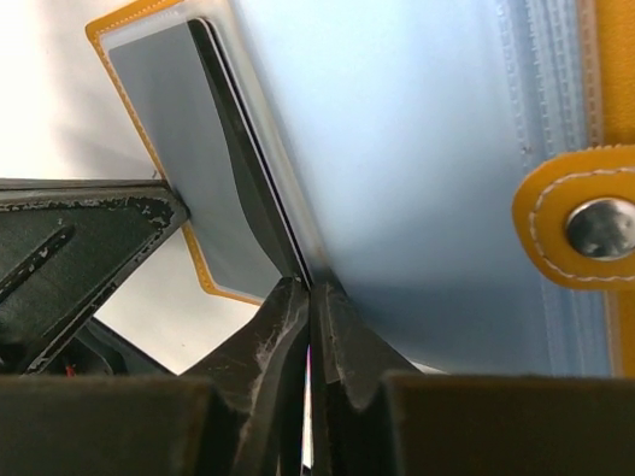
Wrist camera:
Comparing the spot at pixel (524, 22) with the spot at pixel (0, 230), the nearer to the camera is the spot at pixel (524, 22).
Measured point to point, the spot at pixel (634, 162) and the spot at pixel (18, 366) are 0.172 m apart.
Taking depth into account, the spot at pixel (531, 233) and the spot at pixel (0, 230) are 0.149 m apart.
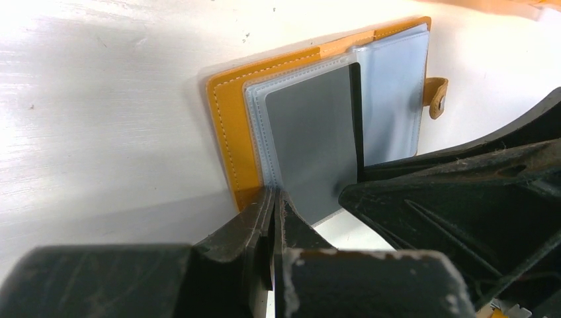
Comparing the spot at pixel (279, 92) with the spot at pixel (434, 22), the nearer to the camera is the spot at pixel (279, 92).
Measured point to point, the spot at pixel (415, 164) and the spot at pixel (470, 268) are 0.060 m apart.
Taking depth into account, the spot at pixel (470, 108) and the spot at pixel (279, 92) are 0.224 m apart.
